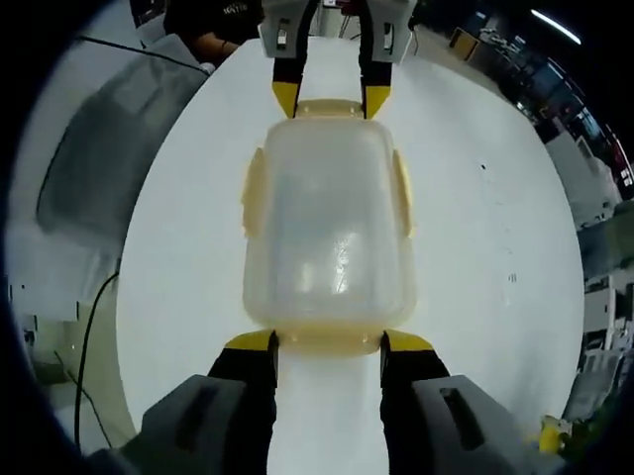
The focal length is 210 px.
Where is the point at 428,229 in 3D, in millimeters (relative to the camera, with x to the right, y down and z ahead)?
(132, -15, 246)

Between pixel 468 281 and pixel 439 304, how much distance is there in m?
0.06

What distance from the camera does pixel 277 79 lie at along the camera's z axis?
12.5 centimetres

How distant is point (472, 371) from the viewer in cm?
19.3

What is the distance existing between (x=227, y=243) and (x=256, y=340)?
0.15 m

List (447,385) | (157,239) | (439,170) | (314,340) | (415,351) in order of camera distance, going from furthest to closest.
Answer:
1. (439,170)
2. (157,239)
3. (314,340)
4. (415,351)
5. (447,385)

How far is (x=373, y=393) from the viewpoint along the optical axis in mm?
182

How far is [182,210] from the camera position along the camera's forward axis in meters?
0.22

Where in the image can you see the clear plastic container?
(332, 218)

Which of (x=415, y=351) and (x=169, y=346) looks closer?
(x=415, y=351)

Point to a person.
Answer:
(214, 24)

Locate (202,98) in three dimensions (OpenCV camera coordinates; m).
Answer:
(-0.245, -0.283, 0.291)

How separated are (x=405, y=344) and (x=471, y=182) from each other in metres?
0.32

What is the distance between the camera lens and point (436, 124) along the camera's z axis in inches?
12.51

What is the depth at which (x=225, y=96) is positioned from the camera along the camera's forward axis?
29.3 cm

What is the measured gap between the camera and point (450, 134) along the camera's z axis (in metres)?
0.32

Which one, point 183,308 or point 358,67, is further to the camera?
point 358,67

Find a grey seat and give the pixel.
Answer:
(109, 149)

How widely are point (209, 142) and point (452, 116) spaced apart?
18.87 inches

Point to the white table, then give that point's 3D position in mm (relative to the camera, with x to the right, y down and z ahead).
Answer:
(495, 247), at (269, 12, 251)

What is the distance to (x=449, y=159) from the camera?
0.952 ft
